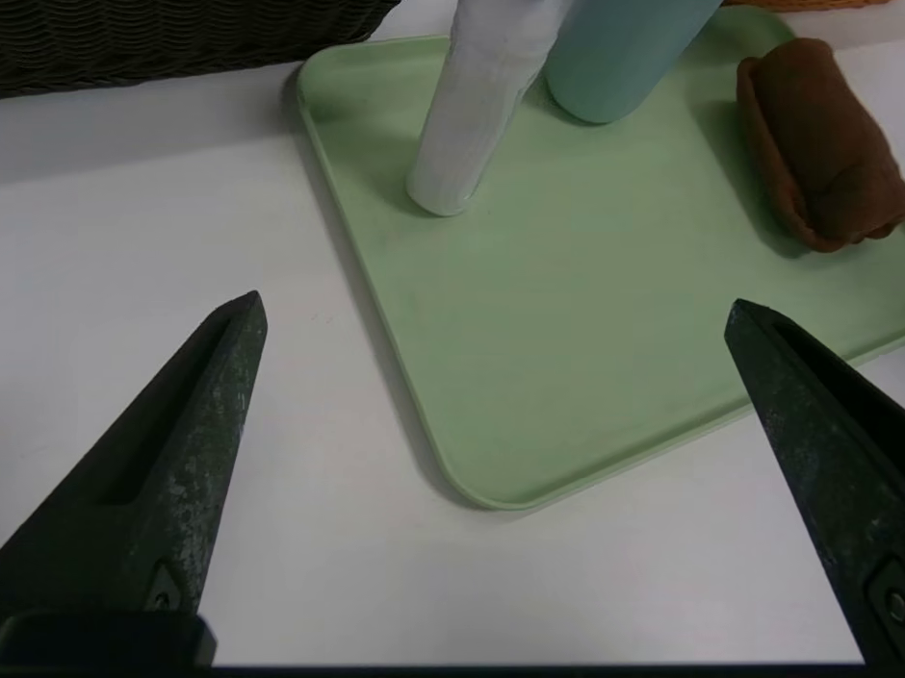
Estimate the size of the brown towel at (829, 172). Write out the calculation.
Physical size ≈ 12.9 cm
Endpoints: (775, 48), (860, 241)
Apparent size = √((860 - 775)² + (241 - 48)²) = 211 px
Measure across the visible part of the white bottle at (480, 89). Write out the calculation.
Physical size ≈ 3.4 cm
Endpoints: (441, 73), (517, 105)
Apparent size = √((517 - 441)² + (105 - 73)²) = 82 px
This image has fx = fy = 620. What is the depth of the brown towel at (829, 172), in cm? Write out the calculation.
Distance = focal length × physical size / apparent size = 620 × 12.9 / 211 = 37.9 cm
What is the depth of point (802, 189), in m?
0.374
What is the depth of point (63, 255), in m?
0.281
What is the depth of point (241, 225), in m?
0.307
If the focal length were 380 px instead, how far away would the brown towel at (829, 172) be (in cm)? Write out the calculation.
Distance = focal length × physical size / apparent size = 380 × 12.9 / 211 = 23.2 cm
